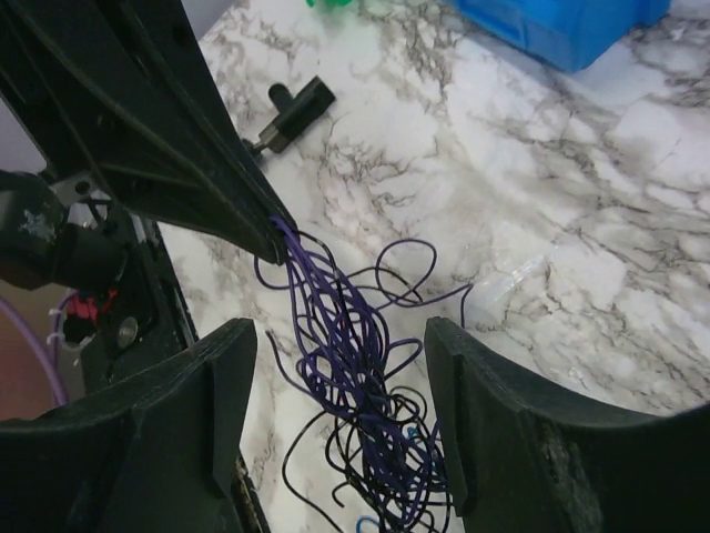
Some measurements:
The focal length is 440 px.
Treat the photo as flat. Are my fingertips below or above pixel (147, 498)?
above
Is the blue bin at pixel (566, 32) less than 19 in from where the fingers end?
yes
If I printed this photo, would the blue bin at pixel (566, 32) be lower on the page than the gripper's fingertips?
no
